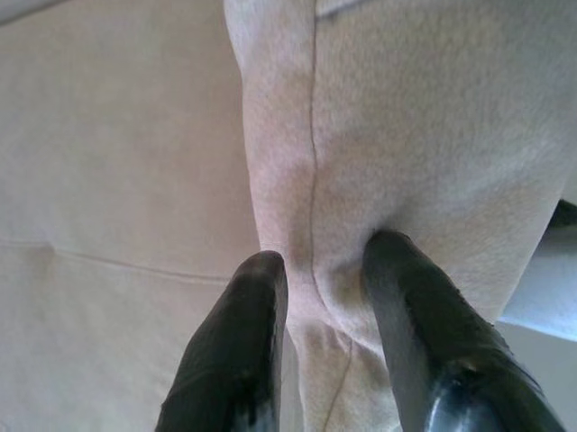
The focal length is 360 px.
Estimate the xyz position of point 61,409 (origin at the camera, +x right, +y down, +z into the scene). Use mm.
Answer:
(-278, 233, 440)

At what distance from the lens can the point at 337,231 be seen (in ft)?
0.312

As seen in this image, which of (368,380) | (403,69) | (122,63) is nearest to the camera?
(403,69)

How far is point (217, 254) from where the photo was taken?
0.290 meters

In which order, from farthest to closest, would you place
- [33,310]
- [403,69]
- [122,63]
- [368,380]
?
1. [33,310]
2. [122,63]
3. [368,380]
4. [403,69]

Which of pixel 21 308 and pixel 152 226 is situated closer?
pixel 152 226

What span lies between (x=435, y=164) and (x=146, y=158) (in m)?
0.272

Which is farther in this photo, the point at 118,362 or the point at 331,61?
the point at 118,362

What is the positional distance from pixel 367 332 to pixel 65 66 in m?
0.381

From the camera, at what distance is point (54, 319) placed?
0.421 meters

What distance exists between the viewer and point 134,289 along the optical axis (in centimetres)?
34.0

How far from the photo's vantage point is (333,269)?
10.0 cm

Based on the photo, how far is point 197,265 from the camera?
0.300m

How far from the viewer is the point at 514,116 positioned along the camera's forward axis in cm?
8.1

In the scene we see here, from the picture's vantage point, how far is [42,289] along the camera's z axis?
0.427 meters

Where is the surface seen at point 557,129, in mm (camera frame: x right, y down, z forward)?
(65, -22, 86)

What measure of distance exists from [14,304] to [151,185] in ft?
1.056

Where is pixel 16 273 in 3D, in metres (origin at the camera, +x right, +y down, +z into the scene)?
(-0.345, 0.069, 0.455)

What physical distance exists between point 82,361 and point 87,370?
0.012 meters

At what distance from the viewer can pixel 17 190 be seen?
0.419 m

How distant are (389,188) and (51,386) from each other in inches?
20.63

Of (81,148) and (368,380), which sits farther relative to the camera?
(81,148)
